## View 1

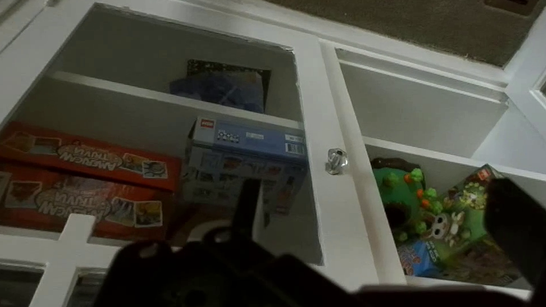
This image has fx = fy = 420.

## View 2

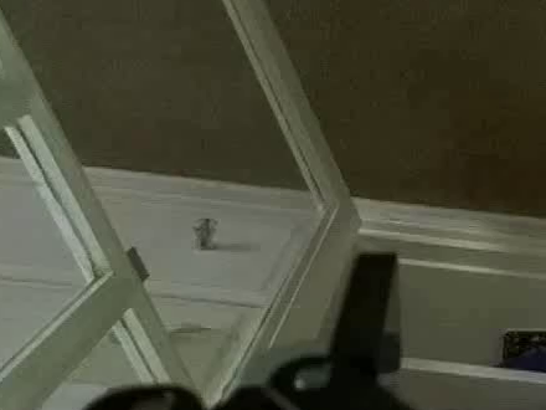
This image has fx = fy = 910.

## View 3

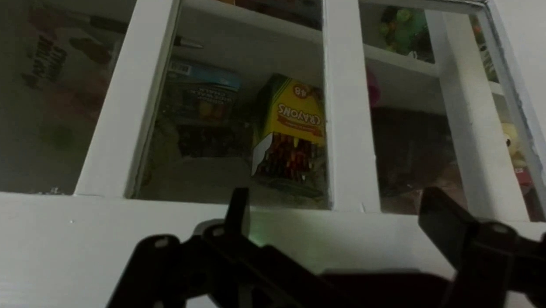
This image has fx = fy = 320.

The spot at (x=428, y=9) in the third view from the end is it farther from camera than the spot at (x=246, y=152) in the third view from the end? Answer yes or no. Yes
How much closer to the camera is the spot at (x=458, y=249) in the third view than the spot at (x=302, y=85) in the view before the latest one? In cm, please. 115.9
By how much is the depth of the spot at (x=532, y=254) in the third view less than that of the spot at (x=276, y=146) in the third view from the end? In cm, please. 57.6
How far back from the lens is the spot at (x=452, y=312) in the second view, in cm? 126.0
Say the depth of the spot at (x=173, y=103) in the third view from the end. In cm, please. 67.4
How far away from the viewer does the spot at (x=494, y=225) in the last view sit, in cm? 11.7
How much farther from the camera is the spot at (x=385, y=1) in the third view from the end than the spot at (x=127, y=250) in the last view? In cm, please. 83.6
